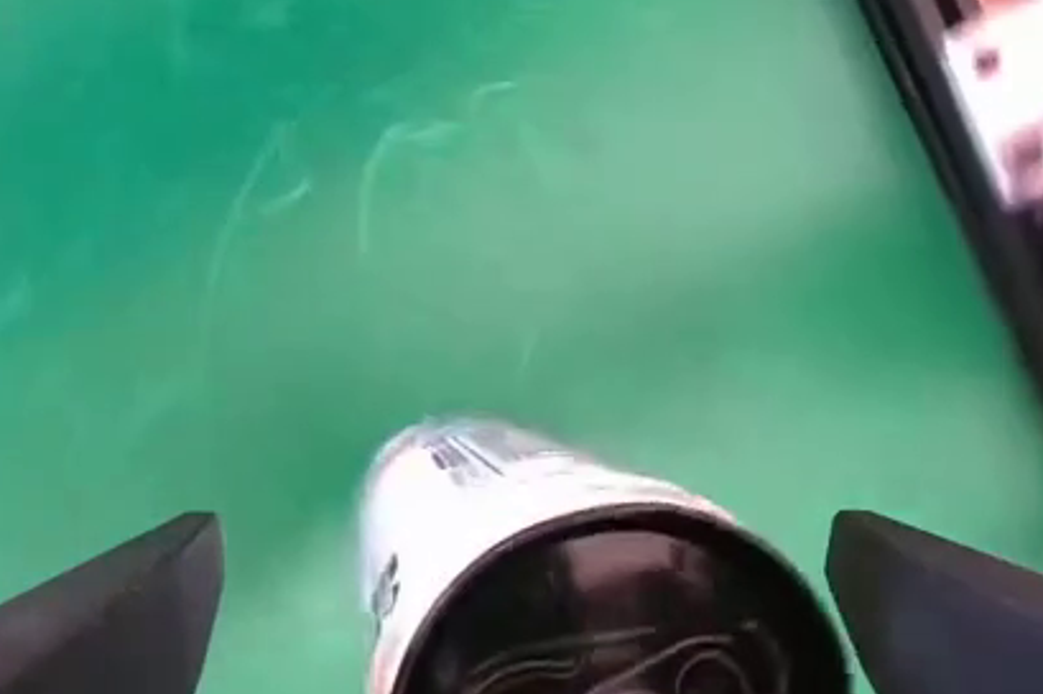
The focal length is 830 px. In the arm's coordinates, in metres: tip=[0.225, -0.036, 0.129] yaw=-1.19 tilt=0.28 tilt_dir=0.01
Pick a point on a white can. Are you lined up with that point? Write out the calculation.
White can: at (580, 654)
Where the gripper would land: (549, 561)
Offset right in the picture: about 0.004 m
Offset up in the picture: about -0.011 m
Picture right, in the arm's axes = (cos(yaw), sin(yaw)) = (cos(-1.19), sin(-1.19)) = (0.372, -0.928)
Picture up, in the arm's axes = (-sin(yaw), cos(yaw)) = (0.928, 0.372)
Move = offset right * picture right + offset up * picture up = 0.004 * (0.372, -0.928) + (-0.011) * (0.928, 0.372) = (-0.009, -0.008) m
New position = tip + move = (0.225, -0.036) + (-0.009, -0.008) = (0.216, -0.044) m
Length of the move = sqrt((-0.009)^2 + (-0.008)^2) = 0.012 m
Lined up (within 0.02 m)? 0.012 < 0.02, so yes
